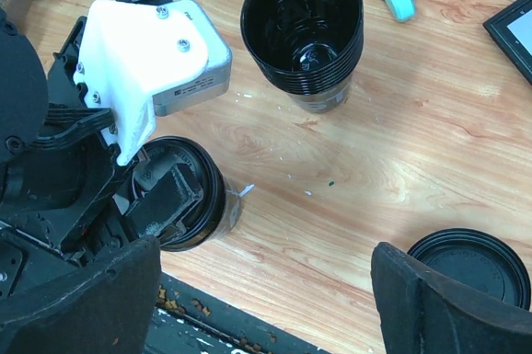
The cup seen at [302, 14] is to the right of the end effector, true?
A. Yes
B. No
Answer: A
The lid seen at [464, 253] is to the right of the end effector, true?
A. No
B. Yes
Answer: B
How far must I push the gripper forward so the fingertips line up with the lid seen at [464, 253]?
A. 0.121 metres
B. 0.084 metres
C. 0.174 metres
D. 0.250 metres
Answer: B
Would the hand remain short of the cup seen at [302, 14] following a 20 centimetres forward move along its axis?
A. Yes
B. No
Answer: A
